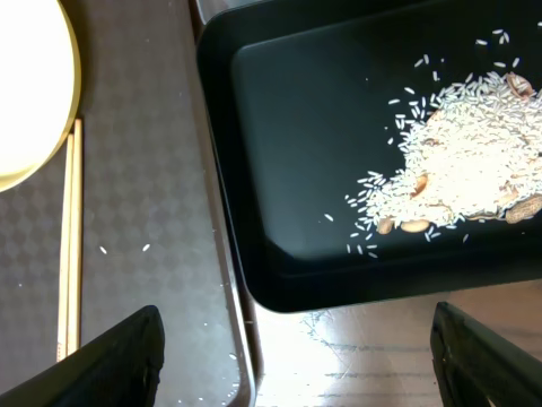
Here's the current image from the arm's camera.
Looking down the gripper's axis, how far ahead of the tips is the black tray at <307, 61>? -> 190 mm
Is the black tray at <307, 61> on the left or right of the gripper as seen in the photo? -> right
